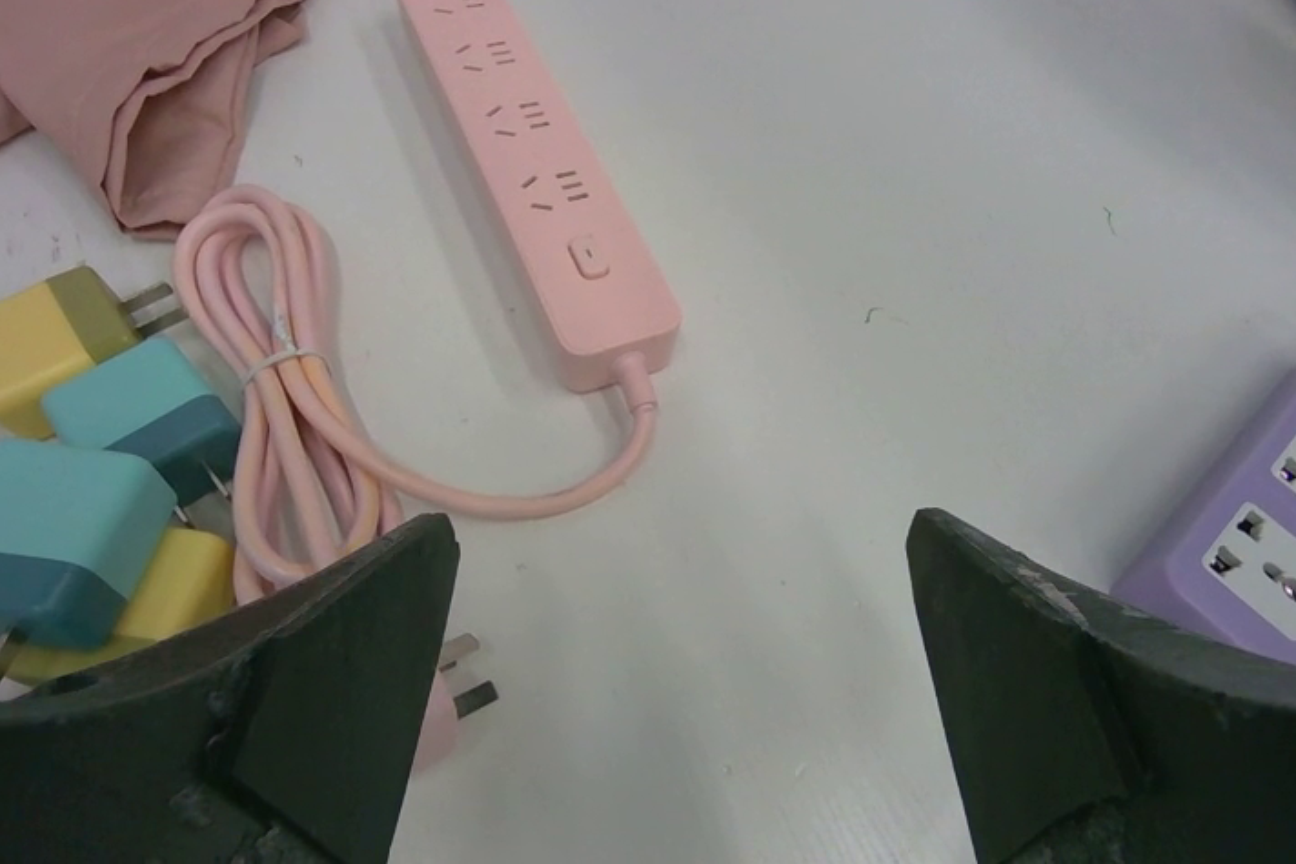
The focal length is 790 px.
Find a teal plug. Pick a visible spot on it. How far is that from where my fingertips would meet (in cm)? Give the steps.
Where the fingertips would meet: pixel (682, 528), depth ≈ 14.9 cm
Teal plug: pixel (137, 408), depth ≈ 23.2 cm
Ahead = object depth - fingertip depth = 23.2 - 14.9 = 8.3 cm
Right of the fingertips ≈ -16.3 cm
Down from the fingertips ≈ -2.5 cm
Total distance = √(ahead² + right² + down²) = √(8.3² + (-16.3)² + (-2.5)²) = 18.5 cm
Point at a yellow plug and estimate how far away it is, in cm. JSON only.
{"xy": [55, 328], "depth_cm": 24.2}
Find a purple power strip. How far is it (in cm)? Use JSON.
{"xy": [1256, 568], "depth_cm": 23.9}
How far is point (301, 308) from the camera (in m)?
0.262
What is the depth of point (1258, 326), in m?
0.333
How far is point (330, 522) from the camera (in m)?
0.237
